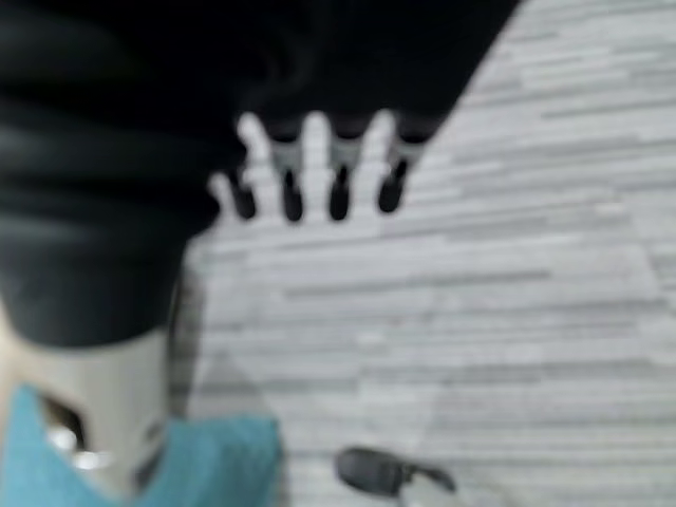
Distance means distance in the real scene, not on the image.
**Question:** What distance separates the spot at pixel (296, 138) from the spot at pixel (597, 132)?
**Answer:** Approximately 81.1 cm.

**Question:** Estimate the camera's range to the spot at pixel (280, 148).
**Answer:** About 11.6 cm from the camera.

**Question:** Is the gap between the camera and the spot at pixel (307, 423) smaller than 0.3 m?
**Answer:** no

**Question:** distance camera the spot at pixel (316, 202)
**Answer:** 72.2 cm or so.

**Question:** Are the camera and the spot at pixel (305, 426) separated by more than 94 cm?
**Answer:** no

